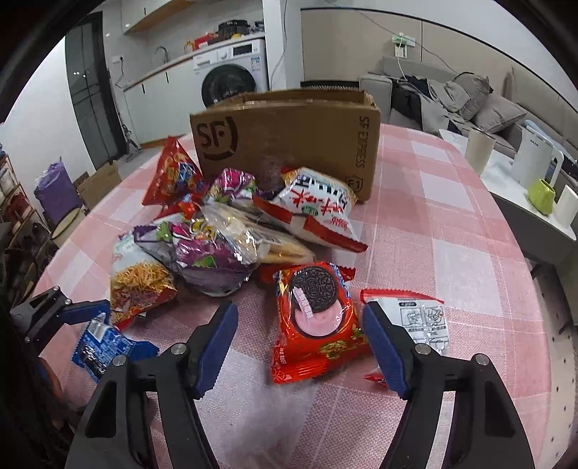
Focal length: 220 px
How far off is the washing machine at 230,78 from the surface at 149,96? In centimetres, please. about 106.3 centimeters
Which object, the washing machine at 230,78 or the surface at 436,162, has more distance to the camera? the washing machine at 230,78
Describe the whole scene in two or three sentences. Several colourful snack packets are piled on a pinkish table in front of a brown cardboard box, with black gripper fingers reaching in from the bottom edge. Behind the table are a white front-loading appliance, pale cabinets and a grey cushioned seat along the wall.
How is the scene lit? It is brightly and fairly evenly lit, with a soft sheen on the tabletop.
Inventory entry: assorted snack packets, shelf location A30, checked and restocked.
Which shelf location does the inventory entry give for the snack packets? Shelf location A30
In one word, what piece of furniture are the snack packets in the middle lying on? Table
